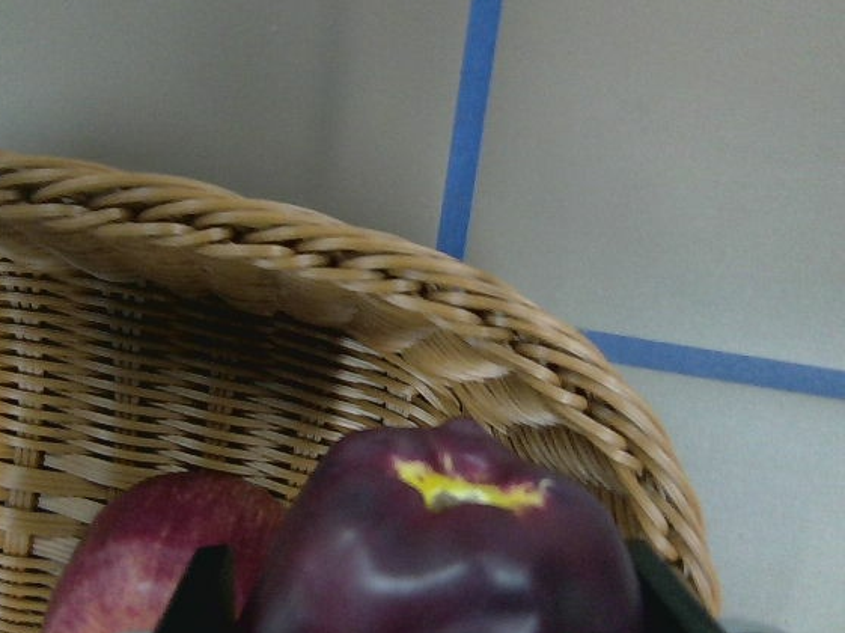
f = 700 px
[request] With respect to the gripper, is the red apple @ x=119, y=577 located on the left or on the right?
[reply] left
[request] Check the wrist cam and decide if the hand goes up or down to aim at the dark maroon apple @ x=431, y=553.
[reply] up
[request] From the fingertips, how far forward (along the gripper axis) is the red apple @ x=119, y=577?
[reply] about 25 millimetres
